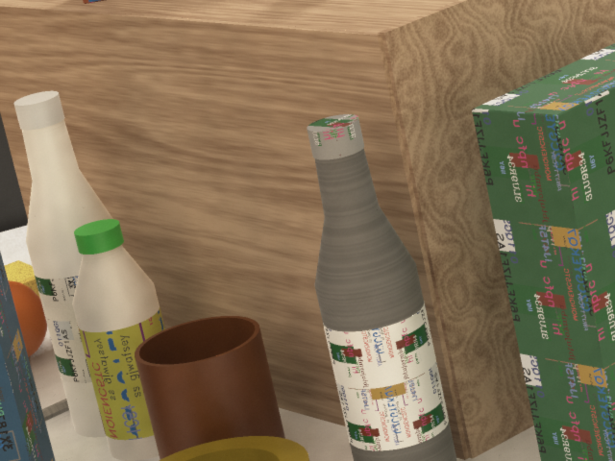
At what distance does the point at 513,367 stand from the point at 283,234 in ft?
0.56

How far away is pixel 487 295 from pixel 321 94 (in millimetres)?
157

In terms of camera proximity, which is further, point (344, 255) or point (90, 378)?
point (90, 378)

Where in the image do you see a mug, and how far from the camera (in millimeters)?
[208,385], 1472 millimeters

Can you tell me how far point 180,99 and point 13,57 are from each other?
20.2cm

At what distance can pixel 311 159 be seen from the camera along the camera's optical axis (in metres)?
1.49

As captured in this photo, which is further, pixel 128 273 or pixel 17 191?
pixel 17 191

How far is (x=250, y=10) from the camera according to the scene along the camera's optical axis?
1539mm

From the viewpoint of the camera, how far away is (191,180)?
5.286 ft

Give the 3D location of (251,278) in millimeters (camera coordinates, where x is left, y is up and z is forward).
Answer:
(37, -31, 1596)

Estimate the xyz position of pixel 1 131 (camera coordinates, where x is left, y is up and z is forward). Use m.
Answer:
(0.271, 0.088, 2.165)

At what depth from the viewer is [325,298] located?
1.40 meters

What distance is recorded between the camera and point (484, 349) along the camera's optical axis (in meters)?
1.47

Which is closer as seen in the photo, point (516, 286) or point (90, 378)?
point (516, 286)

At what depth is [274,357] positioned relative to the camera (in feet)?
5.28

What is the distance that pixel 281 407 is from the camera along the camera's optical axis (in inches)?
63.91

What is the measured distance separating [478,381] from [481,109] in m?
0.20

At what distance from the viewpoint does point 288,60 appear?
1.48 metres
